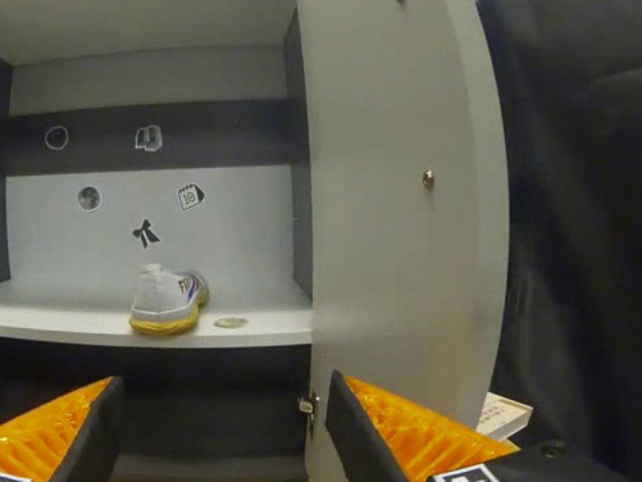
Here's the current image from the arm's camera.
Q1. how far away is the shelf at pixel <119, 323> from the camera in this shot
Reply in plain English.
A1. Relative to the camera, the shelf at pixel <119, 323> sits at a depth of 38.9 cm.

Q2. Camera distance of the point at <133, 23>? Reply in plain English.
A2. From where the picture was taken, the point at <133, 23> is about 46.3 cm away.

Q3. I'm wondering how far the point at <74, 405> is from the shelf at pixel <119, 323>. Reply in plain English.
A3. In the real scene, the shelf at pixel <119, 323> and the point at <74, 405> are separated by 31.0 cm, point to point.

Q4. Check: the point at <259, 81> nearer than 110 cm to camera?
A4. Yep

